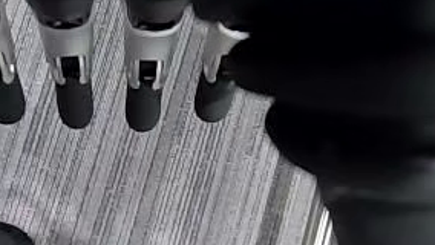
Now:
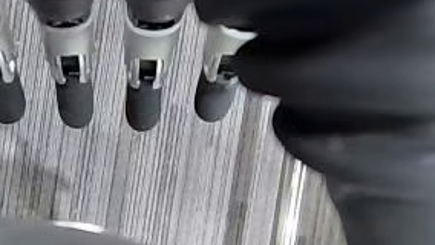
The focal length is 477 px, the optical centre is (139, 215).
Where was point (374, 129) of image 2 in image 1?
on the gripper
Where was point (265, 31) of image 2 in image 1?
on the gripper
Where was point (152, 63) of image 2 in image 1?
on the gripper
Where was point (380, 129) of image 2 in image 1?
on the gripper
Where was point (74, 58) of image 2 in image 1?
on the gripper
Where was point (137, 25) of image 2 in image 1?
on the gripper
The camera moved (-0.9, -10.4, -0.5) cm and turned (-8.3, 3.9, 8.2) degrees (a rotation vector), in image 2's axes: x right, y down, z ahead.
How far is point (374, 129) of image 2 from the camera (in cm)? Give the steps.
Match in image 1: it moves with the camera, so can't triangulate
Depth ≈ 5.2 cm
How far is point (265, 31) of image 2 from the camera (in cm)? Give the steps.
Match in image 1: it moves with the camera, so can't triangulate
Depth ≈ 5.3 cm
